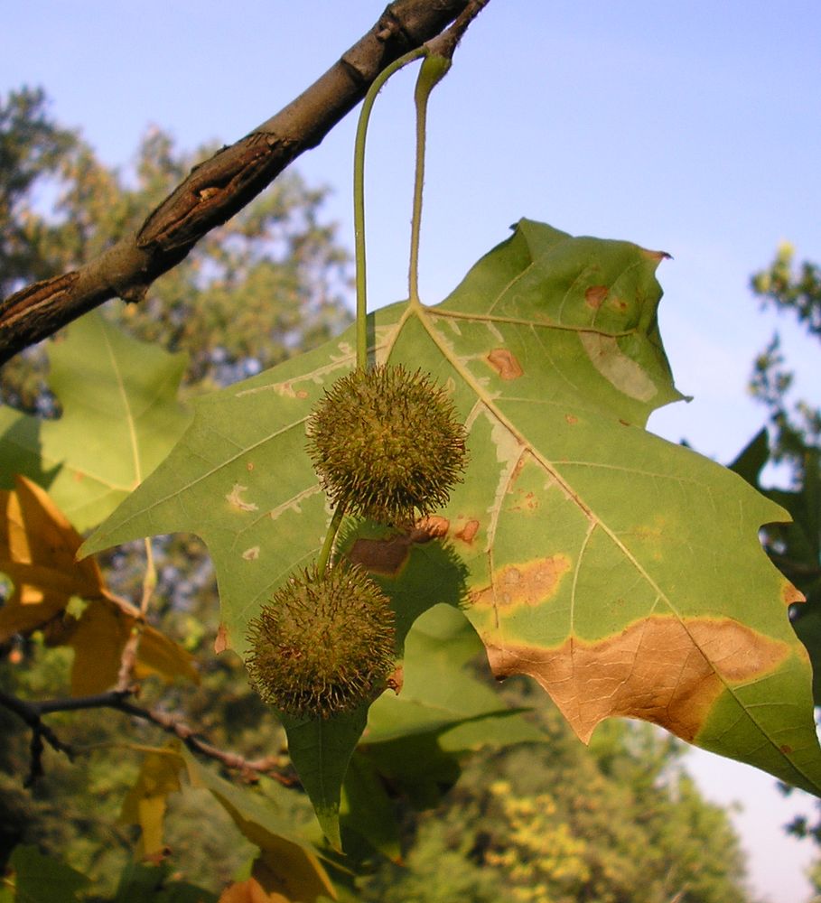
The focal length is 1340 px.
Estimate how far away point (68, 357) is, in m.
0.354
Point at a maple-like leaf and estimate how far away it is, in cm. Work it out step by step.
Pixel: (152, 801)
Opposite edges: (141, 859), (161, 749)
Span in pixels = √((161 - 141)² + (859 - 749)²) = 112 px
Physical span ≈ 2.8 cm
Distance = focal length × physical span / span in pixels = 1340 × 2.8 / 112 = 33.5 cm
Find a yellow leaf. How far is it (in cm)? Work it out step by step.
Pixel: (109, 645)
Opposite edges: (46, 634), (192, 663)
Span in pixels = √((192 - 46)² + (663 - 634)²) = 149 px
Physical span ≈ 3.9 cm
Distance = focal length × physical span / span in pixels = 1340 × 3.9 / 149 = 35.1 cm
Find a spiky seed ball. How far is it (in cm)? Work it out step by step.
Pixel: (387, 444)
Opposite edges: (333, 385), (442, 506)
Span in pixels = √((442 - 333)² + (506 - 385)²) = 163 px
Physical span ≈ 2.9 cm
Distance = focal length × physical span / span in pixels = 1340 × 2.9 / 163 = 23.8 cm
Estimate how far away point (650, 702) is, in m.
0.229
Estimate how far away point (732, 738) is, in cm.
22.3
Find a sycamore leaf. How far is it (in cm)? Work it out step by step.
Pixel: (425, 728)
Opposite edges: (349, 852), (478, 637)
Span in pixels = √((478 - 349)² + (852 - 637)²) = 251 px
Physical span ≈ 5.9 cm
Distance = focal length × physical span / span in pixels = 1340 × 5.9 / 251 = 31.5 cm
